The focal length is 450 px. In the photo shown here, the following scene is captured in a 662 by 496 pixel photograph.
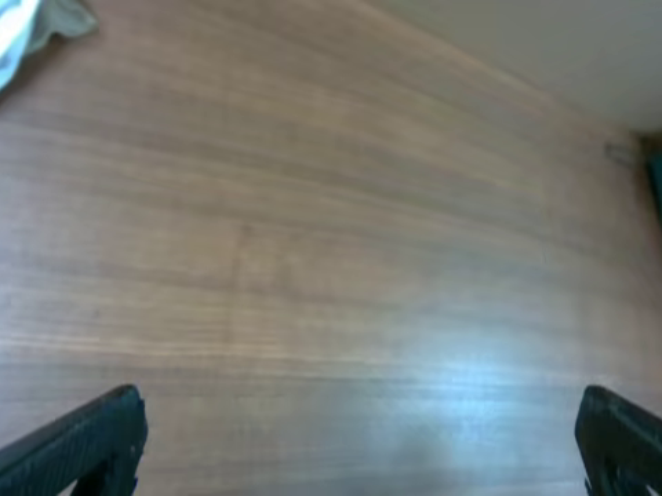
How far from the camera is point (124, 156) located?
0.990 ft

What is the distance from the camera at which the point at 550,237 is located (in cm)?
47.6

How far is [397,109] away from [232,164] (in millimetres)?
185

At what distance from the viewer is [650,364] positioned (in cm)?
48.4

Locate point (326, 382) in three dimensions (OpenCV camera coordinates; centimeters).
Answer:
(-0.3, 9.3, 30.9)

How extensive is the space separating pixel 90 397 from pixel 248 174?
0.176 metres

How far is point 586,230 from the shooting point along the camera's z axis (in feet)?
1.681

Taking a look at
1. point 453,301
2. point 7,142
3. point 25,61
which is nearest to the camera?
point 7,142

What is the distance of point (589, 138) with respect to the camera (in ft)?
1.934

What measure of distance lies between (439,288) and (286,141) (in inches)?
7.00

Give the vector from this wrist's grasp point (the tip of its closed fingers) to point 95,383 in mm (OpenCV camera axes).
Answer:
(-134, 40, 158)

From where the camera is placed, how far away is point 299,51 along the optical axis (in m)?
0.402

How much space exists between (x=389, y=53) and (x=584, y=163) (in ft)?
0.995

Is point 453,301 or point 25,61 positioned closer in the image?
point 25,61

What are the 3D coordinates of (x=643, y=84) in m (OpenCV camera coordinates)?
(0.409, -0.215, 0.553)

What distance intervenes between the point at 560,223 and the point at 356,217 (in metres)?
0.272

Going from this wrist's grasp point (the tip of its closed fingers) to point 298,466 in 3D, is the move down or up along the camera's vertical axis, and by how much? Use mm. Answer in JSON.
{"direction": "down", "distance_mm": 104}

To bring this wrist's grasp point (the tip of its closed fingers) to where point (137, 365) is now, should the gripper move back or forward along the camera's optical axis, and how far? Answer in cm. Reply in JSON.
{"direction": "forward", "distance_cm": 16.9}

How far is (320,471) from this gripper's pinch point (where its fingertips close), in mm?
223

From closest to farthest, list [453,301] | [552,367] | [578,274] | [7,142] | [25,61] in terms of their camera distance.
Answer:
[7,142] < [25,61] < [453,301] < [552,367] < [578,274]

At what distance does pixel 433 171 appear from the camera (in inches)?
16.83

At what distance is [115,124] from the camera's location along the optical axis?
306 mm

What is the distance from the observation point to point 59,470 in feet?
0.238

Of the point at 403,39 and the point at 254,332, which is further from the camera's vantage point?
the point at 403,39

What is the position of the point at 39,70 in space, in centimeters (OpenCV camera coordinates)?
(-18.5, -11.3, 29.7)

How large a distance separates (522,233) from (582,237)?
10.6 centimetres

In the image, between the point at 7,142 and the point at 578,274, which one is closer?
the point at 7,142
